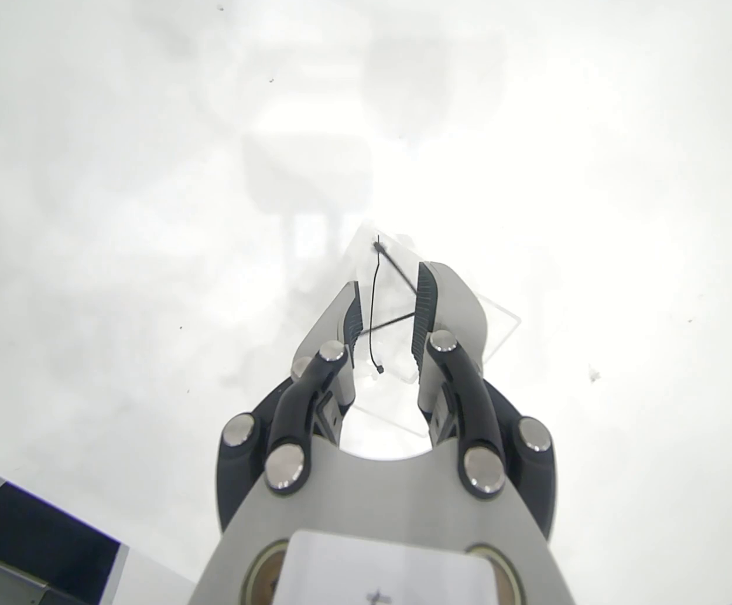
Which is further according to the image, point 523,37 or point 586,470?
point 586,470

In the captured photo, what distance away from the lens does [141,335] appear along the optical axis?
18.5 centimetres

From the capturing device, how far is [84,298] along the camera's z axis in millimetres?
176

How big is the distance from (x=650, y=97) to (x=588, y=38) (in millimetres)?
52

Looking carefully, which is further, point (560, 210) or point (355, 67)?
point (560, 210)

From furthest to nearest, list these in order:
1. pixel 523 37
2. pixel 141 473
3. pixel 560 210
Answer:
pixel 141 473, pixel 560 210, pixel 523 37

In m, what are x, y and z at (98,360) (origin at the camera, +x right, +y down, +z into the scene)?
(-0.176, 0.037, 0.193)

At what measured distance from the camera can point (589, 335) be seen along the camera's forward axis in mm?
184

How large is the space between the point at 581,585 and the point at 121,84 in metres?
0.592

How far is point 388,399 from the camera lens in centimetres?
20.6

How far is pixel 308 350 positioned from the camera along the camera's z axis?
0.094 metres

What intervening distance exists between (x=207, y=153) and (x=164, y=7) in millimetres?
63

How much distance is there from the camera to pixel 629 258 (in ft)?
0.533

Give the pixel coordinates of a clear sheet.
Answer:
[499,326]

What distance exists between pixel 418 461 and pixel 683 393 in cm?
29.0

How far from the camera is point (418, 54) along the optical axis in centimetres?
12.4

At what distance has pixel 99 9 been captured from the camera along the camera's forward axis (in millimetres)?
120

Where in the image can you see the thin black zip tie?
[372, 297]

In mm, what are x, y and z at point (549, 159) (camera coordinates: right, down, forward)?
(111, -87, 141)
